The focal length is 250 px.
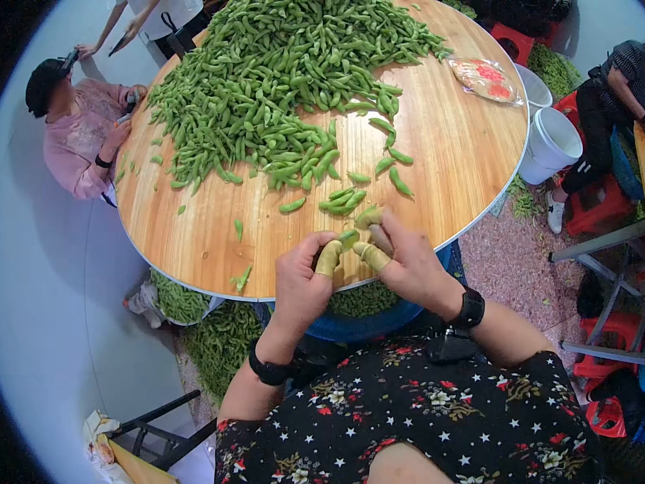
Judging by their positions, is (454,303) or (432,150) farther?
(432,150)

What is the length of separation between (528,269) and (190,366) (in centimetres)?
189.6

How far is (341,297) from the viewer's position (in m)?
0.57

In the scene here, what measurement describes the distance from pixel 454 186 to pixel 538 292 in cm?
107.9

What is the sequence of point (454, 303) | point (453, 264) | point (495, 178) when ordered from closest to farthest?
point (454, 303), point (495, 178), point (453, 264)

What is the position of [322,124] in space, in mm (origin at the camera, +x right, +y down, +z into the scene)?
(-4, -202, 392)

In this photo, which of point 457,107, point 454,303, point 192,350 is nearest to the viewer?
point 454,303

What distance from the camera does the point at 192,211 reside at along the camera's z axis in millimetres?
405

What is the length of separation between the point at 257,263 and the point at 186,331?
3.536ft

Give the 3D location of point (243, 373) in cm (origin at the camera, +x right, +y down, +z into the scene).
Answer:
(-11.0, 17.5, 28.7)

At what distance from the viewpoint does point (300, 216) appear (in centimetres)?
36.4

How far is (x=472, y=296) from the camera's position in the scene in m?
0.24

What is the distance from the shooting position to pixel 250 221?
37.6cm

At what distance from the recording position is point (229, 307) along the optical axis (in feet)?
3.25

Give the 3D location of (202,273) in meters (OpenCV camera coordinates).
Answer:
(-0.202, 0.052, 0.376)

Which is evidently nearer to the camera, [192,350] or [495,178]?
[495,178]

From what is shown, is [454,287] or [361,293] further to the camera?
[361,293]

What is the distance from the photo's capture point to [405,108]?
374mm

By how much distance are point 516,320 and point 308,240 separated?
0.29 m

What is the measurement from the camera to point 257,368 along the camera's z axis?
0.897 ft

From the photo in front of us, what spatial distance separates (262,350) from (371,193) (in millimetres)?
260

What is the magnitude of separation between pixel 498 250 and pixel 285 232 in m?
1.08

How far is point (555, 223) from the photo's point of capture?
2.774 ft
